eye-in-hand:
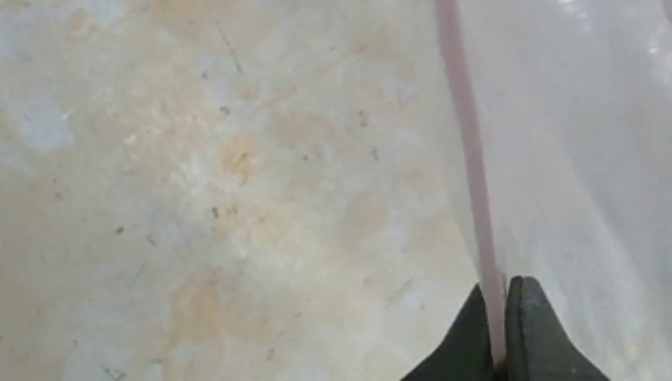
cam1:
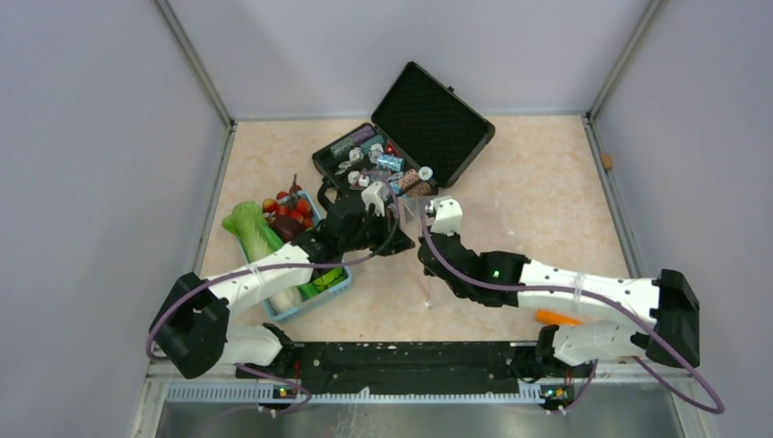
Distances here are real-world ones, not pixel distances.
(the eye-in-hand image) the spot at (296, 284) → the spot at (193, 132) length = 5.9 cm
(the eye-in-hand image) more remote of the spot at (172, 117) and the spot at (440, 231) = the spot at (440, 231)
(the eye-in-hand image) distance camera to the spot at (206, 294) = 26.3 cm
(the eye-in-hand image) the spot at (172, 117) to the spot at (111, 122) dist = 1.7 cm
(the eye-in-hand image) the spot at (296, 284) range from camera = 27.8 cm
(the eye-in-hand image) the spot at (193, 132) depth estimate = 26.4 cm
